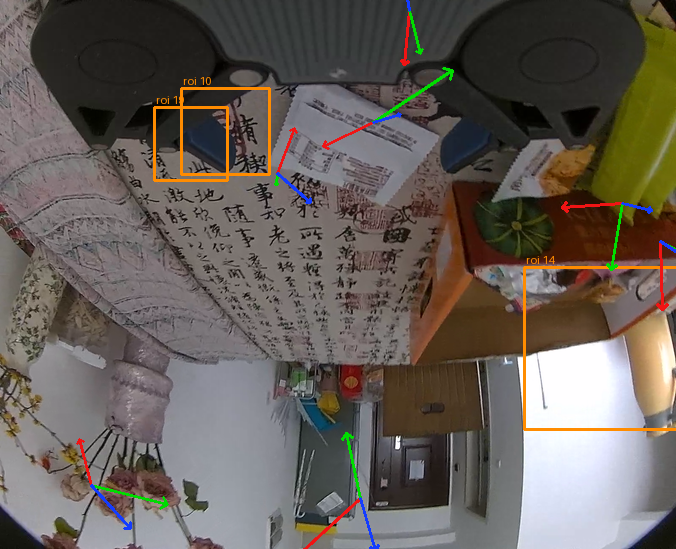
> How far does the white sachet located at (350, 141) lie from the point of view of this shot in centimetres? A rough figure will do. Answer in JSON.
{"result_cm": 17}
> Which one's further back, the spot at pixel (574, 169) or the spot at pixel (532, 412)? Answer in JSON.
{"result": "spot at pixel (532, 412)"}
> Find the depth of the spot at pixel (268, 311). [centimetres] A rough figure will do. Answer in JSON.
{"result_cm": 41}
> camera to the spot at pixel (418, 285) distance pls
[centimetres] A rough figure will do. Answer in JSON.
{"result_cm": 32}
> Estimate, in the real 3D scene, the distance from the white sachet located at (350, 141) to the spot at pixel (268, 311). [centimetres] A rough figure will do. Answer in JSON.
{"result_cm": 30}
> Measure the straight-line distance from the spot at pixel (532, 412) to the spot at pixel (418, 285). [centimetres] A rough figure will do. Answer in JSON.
{"result_cm": 275}
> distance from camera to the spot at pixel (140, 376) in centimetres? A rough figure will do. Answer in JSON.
{"result_cm": 46}
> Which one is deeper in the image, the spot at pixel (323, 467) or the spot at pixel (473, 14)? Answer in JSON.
{"result": "spot at pixel (323, 467)"}
